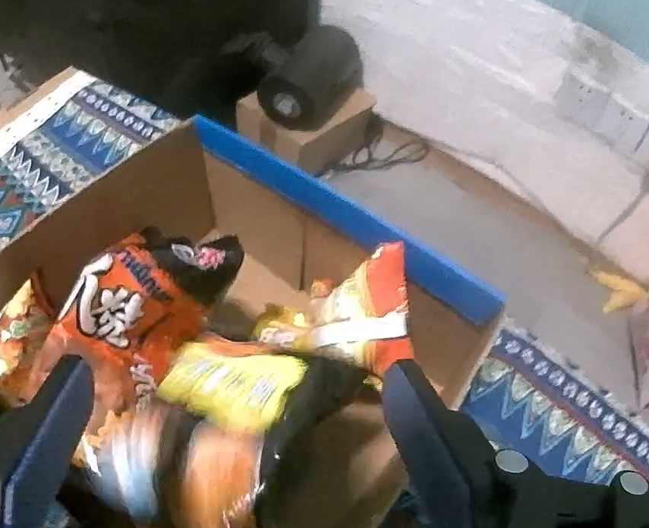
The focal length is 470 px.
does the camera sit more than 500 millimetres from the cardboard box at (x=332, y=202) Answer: no
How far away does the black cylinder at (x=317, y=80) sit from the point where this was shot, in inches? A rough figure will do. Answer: 31
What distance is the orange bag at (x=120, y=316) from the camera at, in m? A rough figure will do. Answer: 0.21
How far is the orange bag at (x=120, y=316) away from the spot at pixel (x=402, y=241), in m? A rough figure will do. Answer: 0.15
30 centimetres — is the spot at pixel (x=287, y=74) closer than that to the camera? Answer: no
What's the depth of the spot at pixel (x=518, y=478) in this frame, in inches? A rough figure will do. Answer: 3
